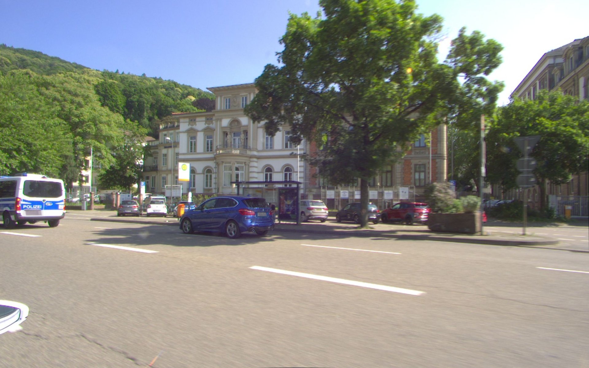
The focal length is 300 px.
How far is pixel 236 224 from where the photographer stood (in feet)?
35.6

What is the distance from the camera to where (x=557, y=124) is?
21.7 m

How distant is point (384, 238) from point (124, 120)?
5752 centimetres

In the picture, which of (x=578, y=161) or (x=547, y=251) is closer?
(x=547, y=251)

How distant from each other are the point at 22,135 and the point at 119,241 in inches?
1314

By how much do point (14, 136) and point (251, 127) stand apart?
22.9 metres

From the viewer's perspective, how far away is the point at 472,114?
482 inches

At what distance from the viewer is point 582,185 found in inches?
1274

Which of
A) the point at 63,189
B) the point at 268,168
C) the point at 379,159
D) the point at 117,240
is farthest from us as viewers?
the point at 268,168

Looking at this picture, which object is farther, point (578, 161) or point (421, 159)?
point (421, 159)

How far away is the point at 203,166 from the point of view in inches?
1538

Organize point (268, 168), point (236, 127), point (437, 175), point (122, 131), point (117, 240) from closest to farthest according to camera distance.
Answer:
point (117, 240) → point (437, 175) → point (236, 127) → point (268, 168) → point (122, 131)

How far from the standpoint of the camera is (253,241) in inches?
397

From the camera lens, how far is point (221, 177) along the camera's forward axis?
3524cm

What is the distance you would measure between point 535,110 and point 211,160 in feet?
109

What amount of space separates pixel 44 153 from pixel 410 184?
127 feet

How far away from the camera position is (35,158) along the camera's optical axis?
32590mm

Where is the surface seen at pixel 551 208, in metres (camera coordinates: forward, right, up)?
(24.29, 20.70, -1.42)

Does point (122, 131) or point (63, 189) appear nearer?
point (63, 189)

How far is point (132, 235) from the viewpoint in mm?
11529

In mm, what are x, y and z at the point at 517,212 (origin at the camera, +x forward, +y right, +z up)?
(24669, 18257, -1825)

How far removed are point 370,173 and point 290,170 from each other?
92.3 feet

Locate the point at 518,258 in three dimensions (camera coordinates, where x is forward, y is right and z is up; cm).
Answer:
(760, 565, -166)
